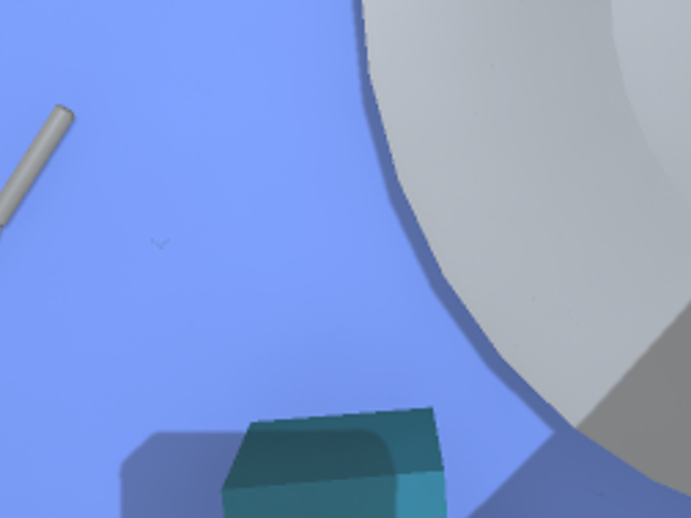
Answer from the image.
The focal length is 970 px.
Let me check the distance from the point at (x=374, y=58) to the point at (x=409, y=264).
A: 94 millimeters B: 49 millimeters C: 25 millimeters D: 183 millimeters

B

What's the z-distance of the point at (x=409, y=264) from the camera?
A: 223 millimeters B: 132 millimeters

A

Depth of the point at (x=374, y=58) from the viewer?
A: 201 millimeters B: 961 millimeters C: 92 millimeters D: 439 millimeters

A

I want to know how far the point at (x=91, y=171) is from the camera.
A: 223 millimeters B: 445 millimeters

A

I'm checking: the point at (x=511, y=483) further than 400 millimeters from the camera?
A: Yes B: No

B

the camera and the point at (x=492, y=61) more than 280 millimeters apart?
A: No B: Yes

A

